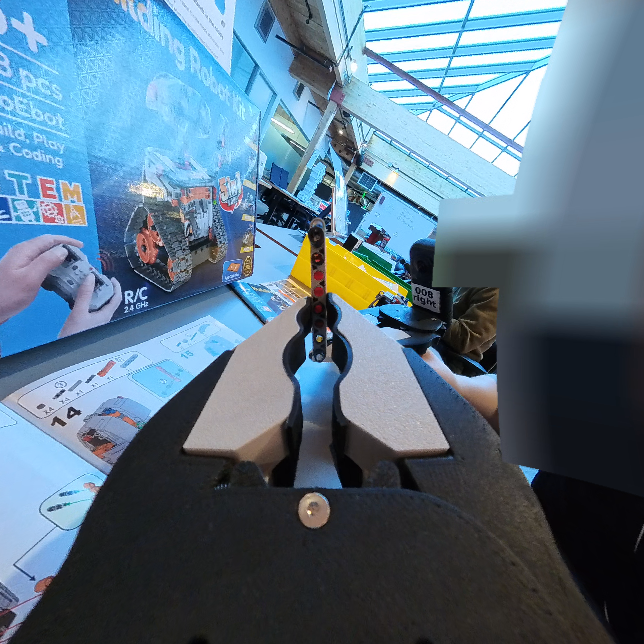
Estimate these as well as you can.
Guess how far the upright beam assembly at (318, 278) is from the lens. (Unit: centimetres) Roughly is fine. Answer in JSON.
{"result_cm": 14}
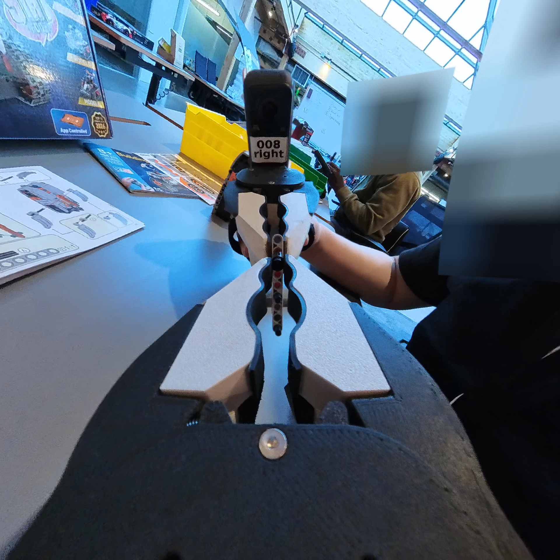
Guess how far the grey table at (106, 318) is from the lens. (Unit: centimetres) Roughly is fine. Answer in JSON.
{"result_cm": 18}
